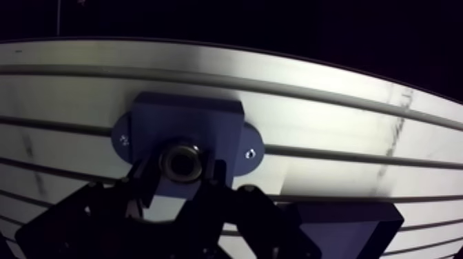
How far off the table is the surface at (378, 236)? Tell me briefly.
Relative to the table, the height of the surface at (378, 236) is 0.015 m.

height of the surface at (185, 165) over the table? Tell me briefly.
Relative to the table, the height of the surface at (185, 165) is 0.031 m.

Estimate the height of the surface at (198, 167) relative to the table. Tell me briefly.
Measured up from the table, the surface at (198, 167) is at 0.033 m.

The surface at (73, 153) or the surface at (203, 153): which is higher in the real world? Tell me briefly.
Of the surface at (73, 153) and the surface at (203, 153), the surface at (203, 153) is higher.

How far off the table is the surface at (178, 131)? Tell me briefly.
The surface at (178, 131) is 0.024 m above the table.

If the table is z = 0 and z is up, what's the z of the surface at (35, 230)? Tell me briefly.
Measured up from the table, the surface at (35, 230) is at 0.120 m.

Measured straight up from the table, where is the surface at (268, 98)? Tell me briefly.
The surface at (268, 98) is 0.000 m above the table.

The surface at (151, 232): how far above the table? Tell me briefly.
Measured up from the table, the surface at (151, 232) is at 0.114 m.

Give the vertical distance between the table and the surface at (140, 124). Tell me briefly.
Relative to the table, the height of the surface at (140, 124) is 0.025 m.

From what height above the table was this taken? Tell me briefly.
The lens's height over the table is 0.182 m.

